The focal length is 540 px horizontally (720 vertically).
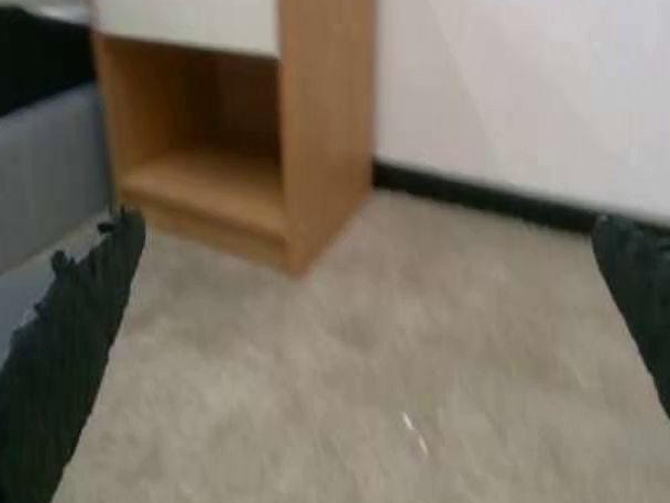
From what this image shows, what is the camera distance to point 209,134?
1186 mm

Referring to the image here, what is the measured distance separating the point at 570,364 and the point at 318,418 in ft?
1.115

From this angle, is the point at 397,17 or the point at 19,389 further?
the point at 397,17

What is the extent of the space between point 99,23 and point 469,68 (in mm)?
649

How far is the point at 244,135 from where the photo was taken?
3.880ft

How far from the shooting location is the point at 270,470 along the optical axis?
1.953ft

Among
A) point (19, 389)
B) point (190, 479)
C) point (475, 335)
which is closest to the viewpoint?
point (19, 389)

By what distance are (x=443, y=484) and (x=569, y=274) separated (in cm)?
42.9

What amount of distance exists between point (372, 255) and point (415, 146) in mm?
234

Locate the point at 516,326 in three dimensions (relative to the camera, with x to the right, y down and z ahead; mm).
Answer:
(260, 81, 775)

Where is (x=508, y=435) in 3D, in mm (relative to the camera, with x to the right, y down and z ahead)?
(201, 160, 627)

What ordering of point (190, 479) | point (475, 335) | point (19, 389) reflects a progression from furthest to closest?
point (475, 335)
point (190, 479)
point (19, 389)

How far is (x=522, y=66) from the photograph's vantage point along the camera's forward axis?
36.28 inches

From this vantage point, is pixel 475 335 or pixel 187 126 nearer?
pixel 475 335

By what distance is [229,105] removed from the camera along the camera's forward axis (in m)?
1.217

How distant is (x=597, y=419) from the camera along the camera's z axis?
0.642 meters

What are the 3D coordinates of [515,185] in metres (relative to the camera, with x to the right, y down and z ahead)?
(0.335, -0.092, 0.996)

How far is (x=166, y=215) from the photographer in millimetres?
978

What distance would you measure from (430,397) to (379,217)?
15.76 inches

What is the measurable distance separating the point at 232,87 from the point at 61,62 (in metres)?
0.358

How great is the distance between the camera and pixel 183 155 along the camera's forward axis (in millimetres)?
1098

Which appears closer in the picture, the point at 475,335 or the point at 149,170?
the point at 475,335

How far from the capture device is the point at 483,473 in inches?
23.05
